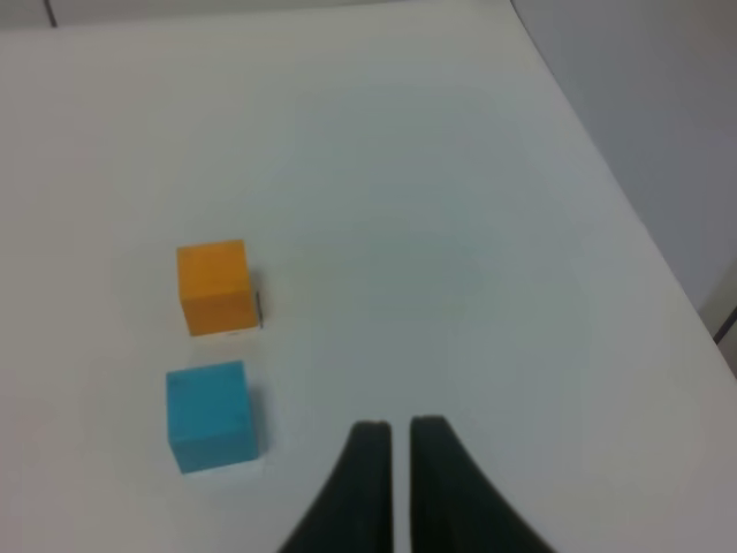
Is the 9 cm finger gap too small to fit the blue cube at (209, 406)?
Nope.
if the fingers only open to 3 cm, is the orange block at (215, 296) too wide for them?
Yep.
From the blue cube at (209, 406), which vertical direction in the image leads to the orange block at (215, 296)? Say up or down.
Up.
